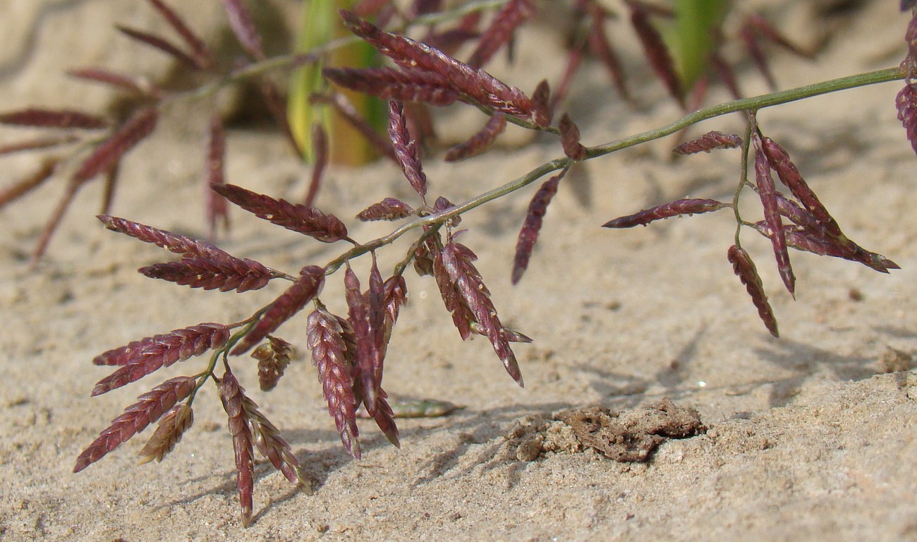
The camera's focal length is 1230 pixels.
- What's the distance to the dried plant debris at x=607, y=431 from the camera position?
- Close to 3.8 in.
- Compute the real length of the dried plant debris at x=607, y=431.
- I make the dried plant debris at x=607, y=431 about 0.6 in.
